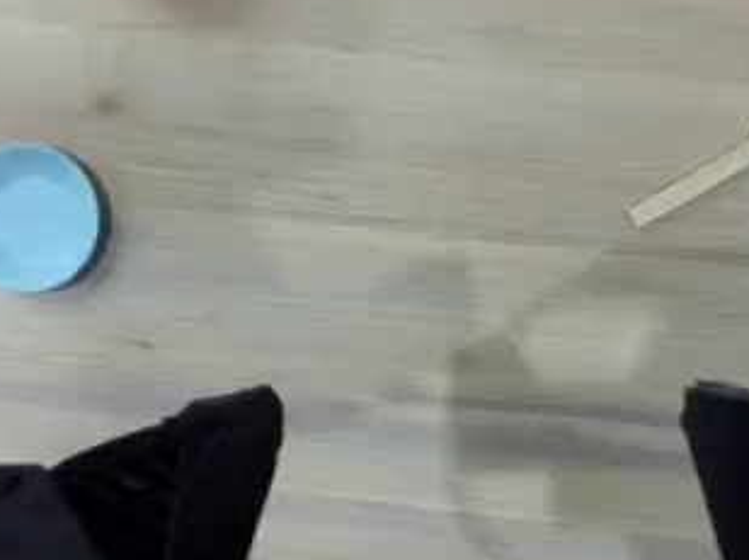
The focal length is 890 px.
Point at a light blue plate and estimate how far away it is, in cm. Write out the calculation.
Position in the image: (25, 204)
Endpoints: (29, 146), (29, 292)
Size in the image = 292 − 146 = 146 px
Physical size ≈ 7.7 cm
Distance from the camera = focal length × physical size ÷ size in the image = 890 × 7.7 ÷ 146 = 46.9 cm
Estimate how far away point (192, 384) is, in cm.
48.0
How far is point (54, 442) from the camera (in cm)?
48.6
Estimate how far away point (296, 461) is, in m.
0.480
